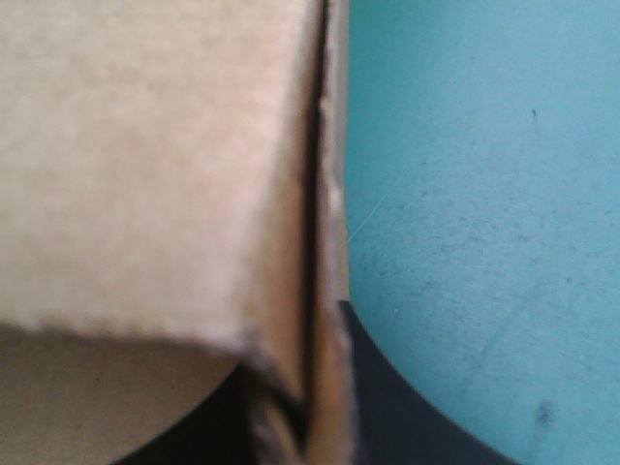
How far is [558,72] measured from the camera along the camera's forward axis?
0.252m

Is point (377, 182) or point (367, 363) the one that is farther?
point (377, 182)

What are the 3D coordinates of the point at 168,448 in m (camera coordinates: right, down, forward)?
(-0.018, 0.031, 0.062)

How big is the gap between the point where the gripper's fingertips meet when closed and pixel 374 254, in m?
0.121

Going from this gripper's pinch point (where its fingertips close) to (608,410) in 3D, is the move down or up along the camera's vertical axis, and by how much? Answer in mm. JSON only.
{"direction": "down", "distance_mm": 48}

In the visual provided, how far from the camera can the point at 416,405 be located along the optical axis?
76 millimetres

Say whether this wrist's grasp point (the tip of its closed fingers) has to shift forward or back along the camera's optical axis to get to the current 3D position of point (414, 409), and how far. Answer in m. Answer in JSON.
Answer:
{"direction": "back", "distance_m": 0.048}

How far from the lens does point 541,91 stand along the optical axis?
0.821ft

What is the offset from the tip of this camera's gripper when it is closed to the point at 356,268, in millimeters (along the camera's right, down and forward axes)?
(22, -3, 116)

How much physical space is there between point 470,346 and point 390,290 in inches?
1.67

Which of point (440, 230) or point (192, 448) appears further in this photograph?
point (440, 230)

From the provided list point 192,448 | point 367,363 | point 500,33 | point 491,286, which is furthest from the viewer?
point 500,33

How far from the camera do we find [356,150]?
263mm

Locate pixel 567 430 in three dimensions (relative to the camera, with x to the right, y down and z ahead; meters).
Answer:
(0.103, 0.088, 0.193)

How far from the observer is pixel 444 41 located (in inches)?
10.86

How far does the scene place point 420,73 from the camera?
27.2 cm

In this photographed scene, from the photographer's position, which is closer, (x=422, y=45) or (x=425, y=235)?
(x=425, y=235)

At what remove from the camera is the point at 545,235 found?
0.223m

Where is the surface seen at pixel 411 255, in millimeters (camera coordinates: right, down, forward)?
(50, 22, 234)

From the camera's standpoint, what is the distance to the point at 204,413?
0.234ft

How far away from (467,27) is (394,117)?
0.227ft

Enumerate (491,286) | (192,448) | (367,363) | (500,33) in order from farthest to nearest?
1. (500,33)
2. (491,286)
3. (367,363)
4. (192,448)

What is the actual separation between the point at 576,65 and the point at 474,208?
9.6cm

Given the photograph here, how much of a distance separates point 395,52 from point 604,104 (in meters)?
0.111

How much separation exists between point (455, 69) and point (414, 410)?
231 mm

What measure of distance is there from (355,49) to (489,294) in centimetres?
16.1

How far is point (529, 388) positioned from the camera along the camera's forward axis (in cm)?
20.2
